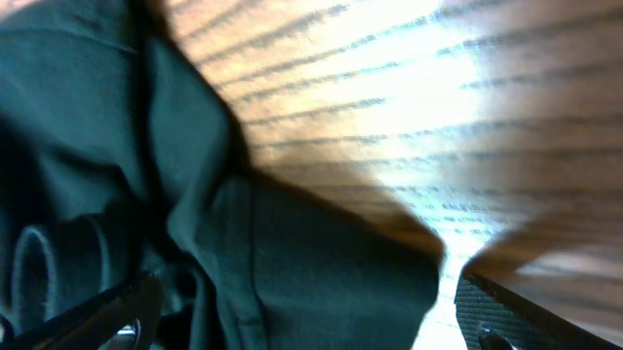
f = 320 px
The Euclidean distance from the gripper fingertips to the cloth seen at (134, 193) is 3.3 in.
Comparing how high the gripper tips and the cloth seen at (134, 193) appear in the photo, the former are lower.
